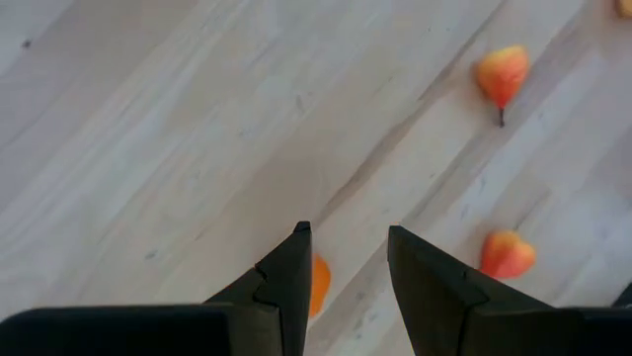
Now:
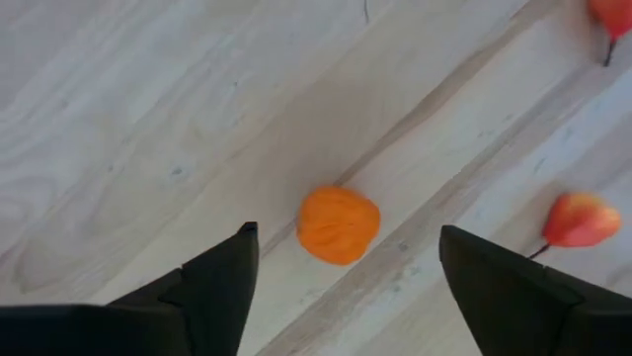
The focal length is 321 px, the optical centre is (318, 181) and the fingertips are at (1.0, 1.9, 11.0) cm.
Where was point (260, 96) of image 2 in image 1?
[219, 182]
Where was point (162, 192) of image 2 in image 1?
[139, 274]
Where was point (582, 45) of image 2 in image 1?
[478, 114]
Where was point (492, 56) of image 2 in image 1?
[407, 131]
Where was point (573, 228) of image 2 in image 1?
[501, 263]
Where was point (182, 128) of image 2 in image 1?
[153, 217]
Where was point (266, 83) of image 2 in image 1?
[223, 171]
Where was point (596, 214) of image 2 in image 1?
[515, 249]
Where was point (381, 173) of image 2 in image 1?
[330, 234]
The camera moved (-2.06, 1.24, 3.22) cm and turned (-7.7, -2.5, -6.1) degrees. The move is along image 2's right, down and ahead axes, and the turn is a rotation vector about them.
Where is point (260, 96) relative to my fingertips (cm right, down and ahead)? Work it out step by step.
In image 1: (219, 182)
Lens distortion: small
With the camera's turn undone = (219, 182) rotated by (7.7, 2.5, 6.1) degrees = (236, 129)
Shift in y = 129 - 96 = 33 px
Pixels from centre = 129 - 181 = -52 px
Depth = (focal length · move down - pixels from centre · move ahead) / shift = (321 · 1.24 - (-52) · 3.22) / 33 = (398.04 - (-167.44)) / 33 = 565.48 / 33 = 17.1 cm
Right of the camera = (x - centre x) · depth / focal length = (260 - 318) · 17.1 / 321 = -3.1 cm
Down from the camera = (y - centre y) · depth / focal length = (96 - 181) · 17.1 / 321 = -4.5 cm
Offset = (right, down, depth) - fingertips = (-3.1, -4.5, 17.1) - (1.0, 1.9, 11.0) = (-4.1, -6.4, 6.1) cm
Would closing now pinch that exact spot? no
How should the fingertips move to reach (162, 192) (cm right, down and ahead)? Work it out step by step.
In image 1: (139, 274)
Lens distortion: small
With the camera's turn undone = (139, 274) rotated by (7.7, 2.5, 6.1) degrees = (155, 210)
Shift in y = 210 - 192 = 18 px
Pixels from centre = 210 - 181 = 29 px
Depth = (focal length · move down - pixels from centre · move ahead) / shift = (321 · 1.24 - 29 · 3.22) / 18 = (398.04 - 93.38) / 18 = 304.66 / 18 = 16.9 cm
Right of the camera = (x - centre x) · depth / focal length = (162 - 318) · 16.9 / 321 = -8.2 cm
Down from the camera = (y - centre y) · depth / focal length = (192 - 181) · 16.9 / 321 = 0.6 cm
Offset = (right, down, depth) - fingertips = (-8.2, 0.6, 16.9) - (1.0, 1.9, 11.0) = (-9.2, -1.3, 5.9) cm
Would closing now pinch that exact spot? no
